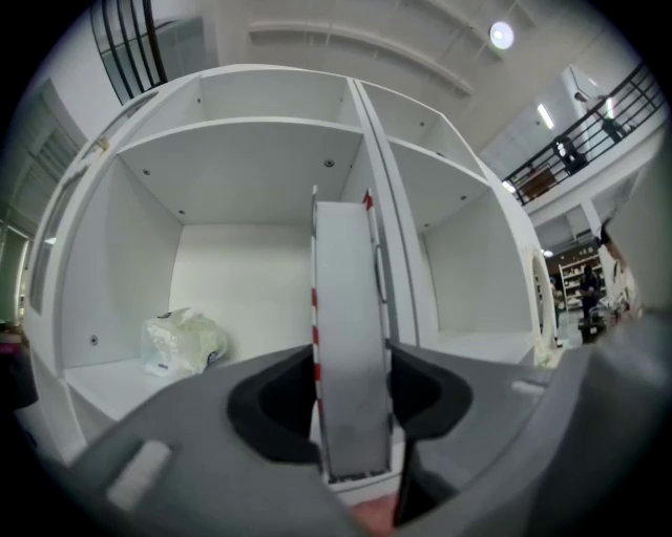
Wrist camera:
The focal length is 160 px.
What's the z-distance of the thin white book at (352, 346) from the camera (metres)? 0.085 metres
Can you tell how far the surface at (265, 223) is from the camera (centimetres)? 33.9 centimetres
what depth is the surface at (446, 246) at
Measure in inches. 13.9 inches
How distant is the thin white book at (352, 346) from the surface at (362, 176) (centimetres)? 17.6 centimetres
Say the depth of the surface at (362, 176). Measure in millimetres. 172 millimetres
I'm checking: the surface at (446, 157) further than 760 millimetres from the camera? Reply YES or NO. NO
